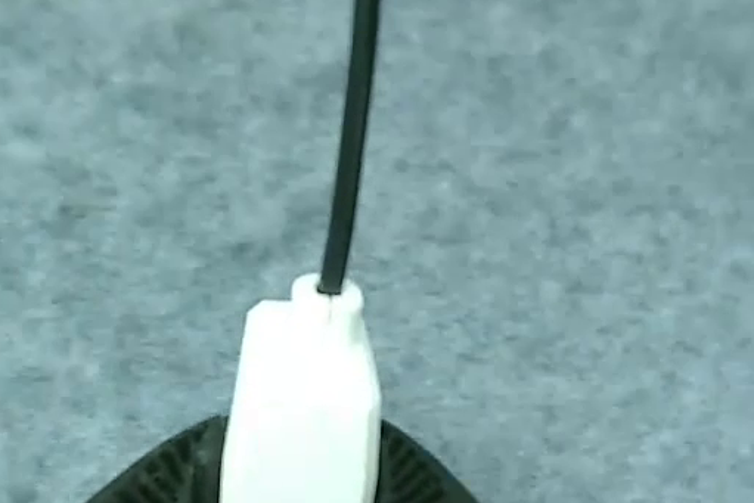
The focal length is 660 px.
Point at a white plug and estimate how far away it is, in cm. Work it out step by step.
Pixel: (303, 432)
Edges: (223, 455), (377, 472)
Size in pixels = √((377 − 223)² + (472 − 455)²) = 155 px
True size ≈ 2.5 cm
Depth = focal length × true size ÷ size in pixels = 660 × 2.5 ÷ 155 = 10.6 cm
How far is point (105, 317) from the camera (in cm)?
15.5
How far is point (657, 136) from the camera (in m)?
0.15
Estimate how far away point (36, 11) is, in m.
0.14
